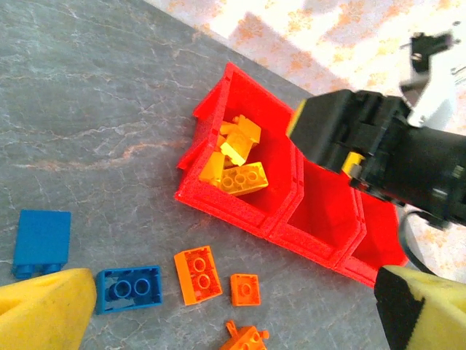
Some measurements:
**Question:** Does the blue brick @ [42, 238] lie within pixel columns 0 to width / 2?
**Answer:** Yes.

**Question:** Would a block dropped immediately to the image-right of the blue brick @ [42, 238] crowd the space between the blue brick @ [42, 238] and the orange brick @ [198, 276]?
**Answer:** Yes.

